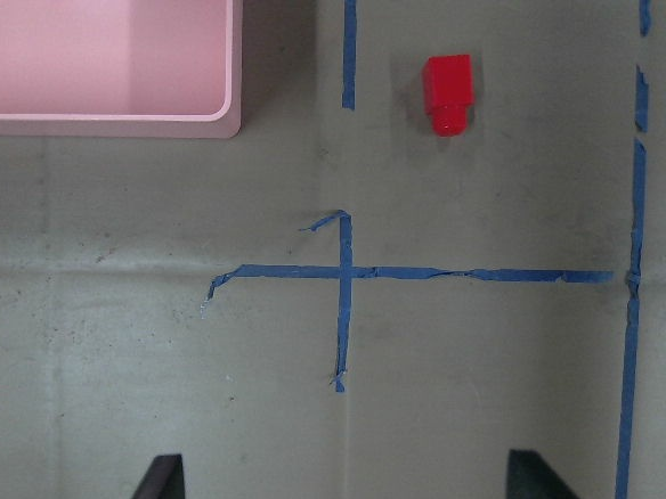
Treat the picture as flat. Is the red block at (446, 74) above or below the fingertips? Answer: In the picture, the red block at (446, 74) is above the fingertips.
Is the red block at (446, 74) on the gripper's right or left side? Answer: That's right.
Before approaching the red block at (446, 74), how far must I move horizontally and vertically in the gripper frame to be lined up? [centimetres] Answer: You'd move 9.6 cm right and 18.7 cm up.
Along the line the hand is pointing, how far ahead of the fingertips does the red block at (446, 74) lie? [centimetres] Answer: The red block at (446, 74): 25.9 cm.
